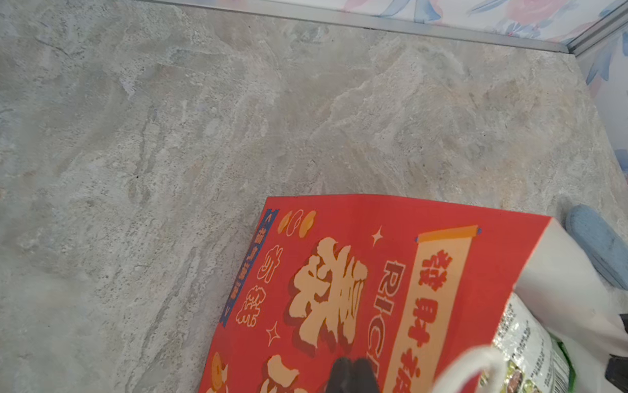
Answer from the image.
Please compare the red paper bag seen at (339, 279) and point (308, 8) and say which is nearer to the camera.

The red paper bag seen at (339, 279)

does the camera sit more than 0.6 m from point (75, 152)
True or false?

False

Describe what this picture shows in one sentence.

A red paper bag with gold Chinese characters lies on a grey marbled surface, with a green-and-white package visible at its open end and a blue-grey object nearby.

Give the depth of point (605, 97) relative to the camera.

0.690 m

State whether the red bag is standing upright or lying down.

Lying down

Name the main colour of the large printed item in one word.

Red

